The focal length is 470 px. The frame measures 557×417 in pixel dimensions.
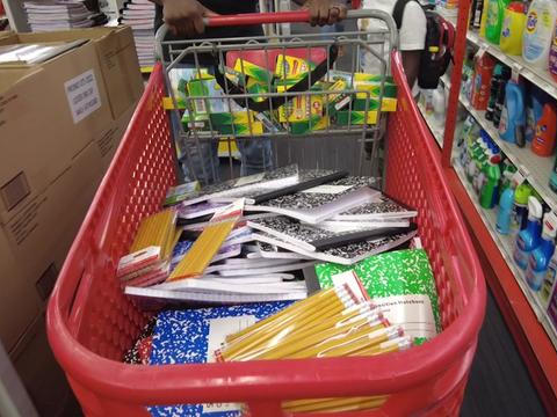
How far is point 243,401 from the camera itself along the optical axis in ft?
1.63

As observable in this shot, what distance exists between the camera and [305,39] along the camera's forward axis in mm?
1317

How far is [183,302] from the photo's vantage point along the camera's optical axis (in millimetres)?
1010

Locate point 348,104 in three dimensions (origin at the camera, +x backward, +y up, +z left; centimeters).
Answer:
(-131, 29, -20)

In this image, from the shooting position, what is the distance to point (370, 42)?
3.98 feet

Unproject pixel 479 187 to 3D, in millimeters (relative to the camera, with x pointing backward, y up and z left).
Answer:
(-2380, 111, -1043)

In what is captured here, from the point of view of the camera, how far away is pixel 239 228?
43.0 inches

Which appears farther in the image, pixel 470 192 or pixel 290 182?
pixel 470 192

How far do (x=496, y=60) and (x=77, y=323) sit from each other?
7.99ft

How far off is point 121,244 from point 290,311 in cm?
42

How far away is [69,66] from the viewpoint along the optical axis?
134 cm

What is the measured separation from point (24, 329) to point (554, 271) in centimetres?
160

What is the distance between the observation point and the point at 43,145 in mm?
1207

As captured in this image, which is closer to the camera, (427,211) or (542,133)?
(427,211)

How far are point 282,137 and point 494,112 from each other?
1.43m

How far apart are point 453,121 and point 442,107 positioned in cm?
73

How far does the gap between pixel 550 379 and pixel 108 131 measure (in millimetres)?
1626

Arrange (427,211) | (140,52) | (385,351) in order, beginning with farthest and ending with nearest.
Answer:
(140,52), (427,211), (385,351)

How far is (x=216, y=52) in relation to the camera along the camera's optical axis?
126cm

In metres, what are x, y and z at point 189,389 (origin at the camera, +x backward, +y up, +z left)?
(-0.48, -0.19, 0.09)

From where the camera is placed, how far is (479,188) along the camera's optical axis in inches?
93.7

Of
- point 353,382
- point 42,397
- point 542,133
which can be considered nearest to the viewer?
point 353,382

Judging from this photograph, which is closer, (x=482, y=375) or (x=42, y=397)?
(x=42, y=397)
